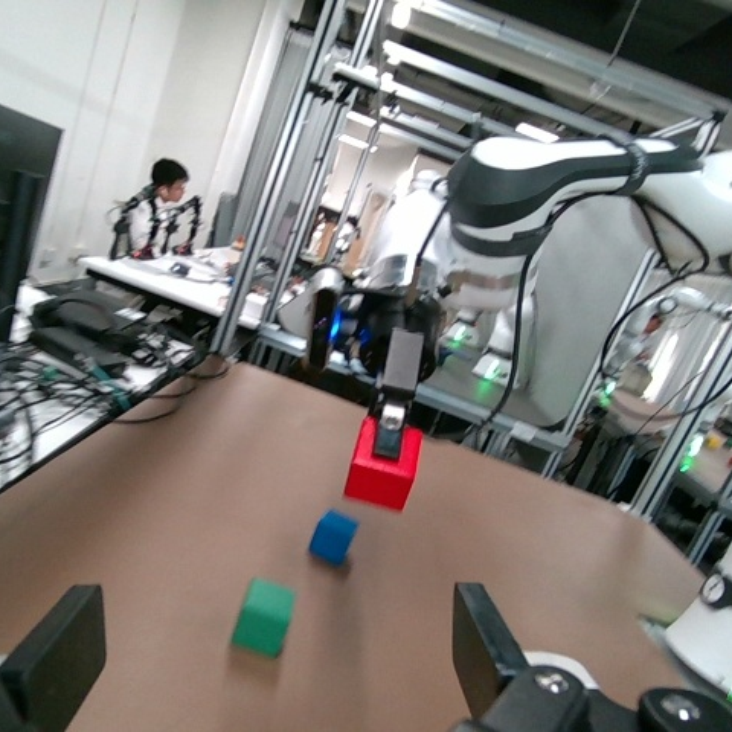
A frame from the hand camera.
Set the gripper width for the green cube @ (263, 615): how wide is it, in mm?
50 millimetres
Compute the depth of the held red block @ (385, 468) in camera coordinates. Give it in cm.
55.7 centimetres
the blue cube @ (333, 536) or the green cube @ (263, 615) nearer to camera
the green cube
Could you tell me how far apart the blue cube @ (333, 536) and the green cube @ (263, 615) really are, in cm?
23.0 centimetres
